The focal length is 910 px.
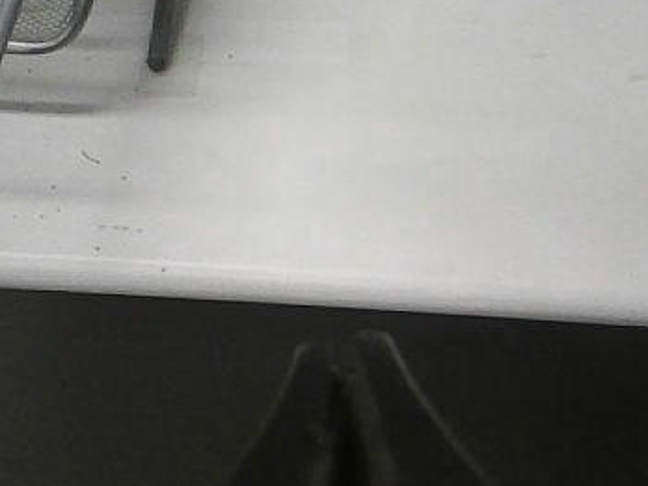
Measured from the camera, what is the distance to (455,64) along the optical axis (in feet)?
1.494

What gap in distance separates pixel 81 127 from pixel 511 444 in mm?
704

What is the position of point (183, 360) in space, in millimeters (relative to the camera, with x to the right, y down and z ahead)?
(-170, 141, 1133)

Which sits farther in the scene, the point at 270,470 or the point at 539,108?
the point at 539,108

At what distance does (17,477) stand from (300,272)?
0.798 meters

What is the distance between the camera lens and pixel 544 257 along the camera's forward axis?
405 millimetres

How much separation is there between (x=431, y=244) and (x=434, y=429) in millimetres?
322

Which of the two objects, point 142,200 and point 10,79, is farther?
point 10,79

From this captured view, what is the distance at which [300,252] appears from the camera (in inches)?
16.15

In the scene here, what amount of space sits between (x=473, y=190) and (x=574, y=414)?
2.179ft

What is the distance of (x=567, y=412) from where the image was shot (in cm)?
102.0

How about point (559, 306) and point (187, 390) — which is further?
point (187, 390)

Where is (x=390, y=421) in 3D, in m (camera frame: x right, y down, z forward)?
(0.006, 0.017, 0.092)

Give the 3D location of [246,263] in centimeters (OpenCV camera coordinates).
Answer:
(-3.4, 0.9, 40.8)

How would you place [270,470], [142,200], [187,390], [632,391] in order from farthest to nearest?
[187,390]
[632,391]
[142,200]
[270,470]

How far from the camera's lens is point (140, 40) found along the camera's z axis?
0.467 meters

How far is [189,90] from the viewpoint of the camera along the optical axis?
452 mm

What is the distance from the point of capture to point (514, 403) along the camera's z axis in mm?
1025

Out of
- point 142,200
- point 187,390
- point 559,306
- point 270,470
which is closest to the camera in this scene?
point 270,470

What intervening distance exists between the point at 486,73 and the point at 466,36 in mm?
26

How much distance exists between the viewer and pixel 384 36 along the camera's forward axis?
18.30 inches

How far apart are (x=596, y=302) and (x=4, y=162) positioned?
279 millimetres

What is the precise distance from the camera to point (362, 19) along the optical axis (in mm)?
470
